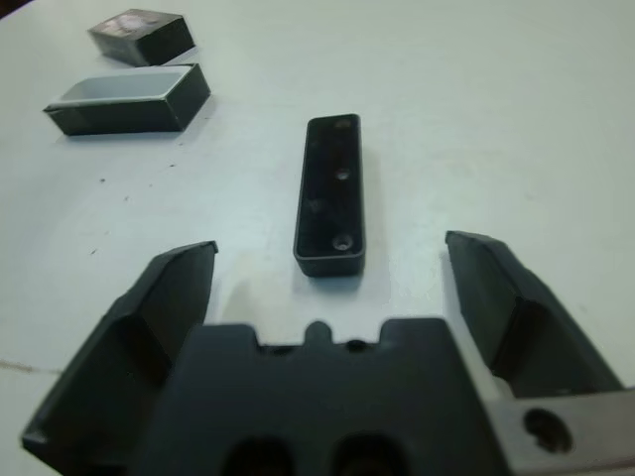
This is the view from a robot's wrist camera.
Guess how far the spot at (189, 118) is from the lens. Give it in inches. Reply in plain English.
It's about 8.0 in away.
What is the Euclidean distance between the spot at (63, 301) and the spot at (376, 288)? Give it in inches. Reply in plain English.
That's roughly 5.5 in.
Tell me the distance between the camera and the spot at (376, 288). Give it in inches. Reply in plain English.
About 4.5 in from the camera.
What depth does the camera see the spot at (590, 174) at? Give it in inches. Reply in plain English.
About 5.3 in.
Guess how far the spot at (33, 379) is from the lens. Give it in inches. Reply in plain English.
It's roughly 4.4 in from the lens.
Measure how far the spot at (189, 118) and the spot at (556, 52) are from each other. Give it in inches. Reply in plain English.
That's roughly 10.0 in.
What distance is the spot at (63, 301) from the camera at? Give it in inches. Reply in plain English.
The spot at (63, 301) sits about 5.1 in away.
